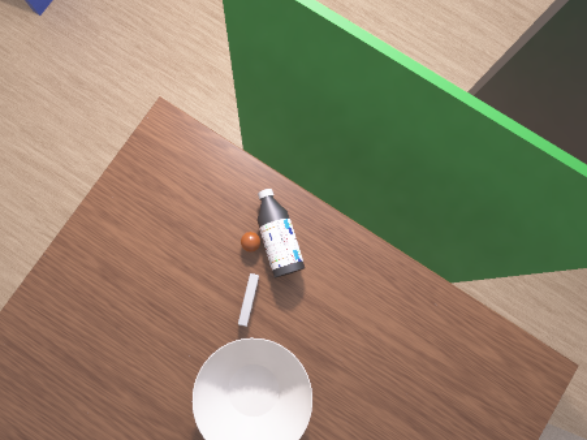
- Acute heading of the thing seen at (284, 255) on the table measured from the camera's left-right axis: 73°
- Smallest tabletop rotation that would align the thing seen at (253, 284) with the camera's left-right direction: 77°
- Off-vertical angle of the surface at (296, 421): 33°
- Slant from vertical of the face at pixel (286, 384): 42°
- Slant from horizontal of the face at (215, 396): 49°
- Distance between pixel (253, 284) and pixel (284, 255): 8.7 cm
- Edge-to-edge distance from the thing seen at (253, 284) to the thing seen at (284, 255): 2.7 cm
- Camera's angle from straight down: 12°
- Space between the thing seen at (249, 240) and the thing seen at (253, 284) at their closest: 4.3 cm
